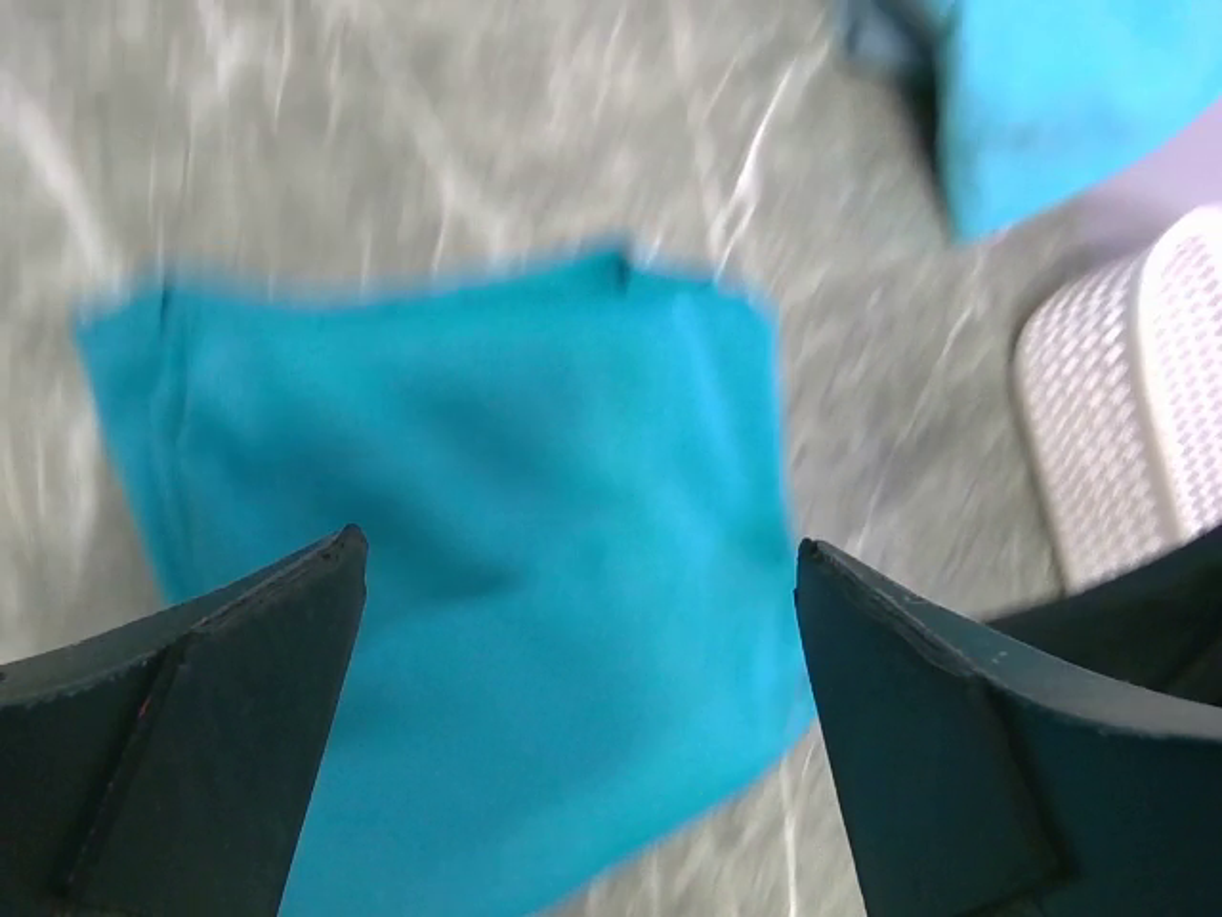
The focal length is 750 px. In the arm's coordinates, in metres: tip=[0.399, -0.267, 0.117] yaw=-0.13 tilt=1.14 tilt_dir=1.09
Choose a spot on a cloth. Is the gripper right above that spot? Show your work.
Cloth: pixel (545, 440)
Where the gripper would land: (404, 555)
Offset right in the image ≈ 0.046 m
Offset up in the image ≈ 0.039 m
Image right, in the arm's axes = (cos(yaw), sin(yaw)) = (cos(-0.13), sin(-0.13)) = (0.992, -0.130)
Image up, in the arm's axes = (-sin(yaw), cos(yaw)) = (0.130, 0.992)
Move = offset right * image right + offset up * image up = 0.046 * (0.992, -0.130) + 0.039 * (0.130, 0.992) = (0.051, 0.033) m
New position = tip + move = (0.399, -0.267) + (0.051, 0.033) = (0.450, -0.234) m
Distance to move = sqrt(0.051^2 + 0.033^2) = 0.061 m
Lined up (within 0.02 m)? 0.061 >= 0.02, so no
